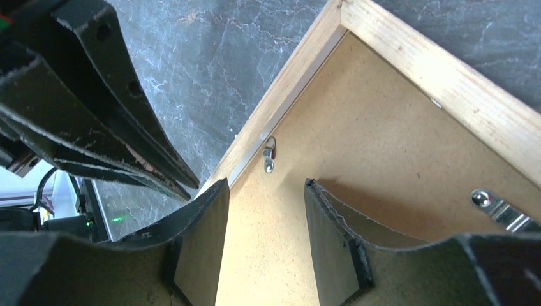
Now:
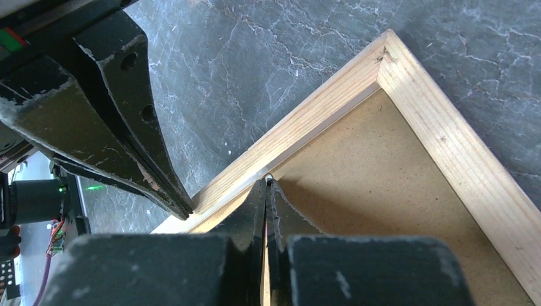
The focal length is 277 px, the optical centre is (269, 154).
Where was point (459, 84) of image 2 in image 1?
[410, 13]
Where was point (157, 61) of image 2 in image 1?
[163, 81]
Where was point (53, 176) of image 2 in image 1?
[80, 213]
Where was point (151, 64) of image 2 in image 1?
[157, 84]
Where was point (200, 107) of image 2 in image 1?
[205, 106]
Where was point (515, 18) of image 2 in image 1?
out of view
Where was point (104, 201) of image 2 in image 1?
[129, 223]
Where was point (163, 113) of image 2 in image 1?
[173, 123]
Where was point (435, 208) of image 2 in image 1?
[412, 115]
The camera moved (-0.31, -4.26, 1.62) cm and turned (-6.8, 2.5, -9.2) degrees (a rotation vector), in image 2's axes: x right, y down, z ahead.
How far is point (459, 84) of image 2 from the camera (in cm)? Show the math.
Match in image 1: (410, 13)
Lens distortion: small
With the camera's turn undone = (410, 13) rotated by (6.8, -2.5, 9.2) degrees = (428, -2)
Disparity in y = -2 − 84 = -86 px
Pixels from centre = -2 − 154 = -156 px
Depth = (focal length × move down − pixels from centre × move ahead) ÷ disparity = (277 × (-4.26) − (-156) × 1.62) ÷ (-86) = (-1180.02 − (-252.72)) ÷ (-86) = -927.3 ÷ (-86) = 10.8 cm
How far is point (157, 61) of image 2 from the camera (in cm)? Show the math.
Match in image 1: (163, 81)
Lens distortion: small
With the camera's turn undone = (163, 81) rotated by (6.8, -2.5, 9.2) degrees = (161, 25)
Disparity in y = 25 − 61 = -36 px
Pixels from centre = 25 − 154 = -129 px
Depth = (focal length × move down − pixels from centre × move ahead) ÷ disparity = (277 × (-4.26) − (-129) × 1.62) ÷ (-36) = (-1180.02 − (-208.98)) ÷ (-36) = -971.04 ÷ (-36) = 27.0 cm
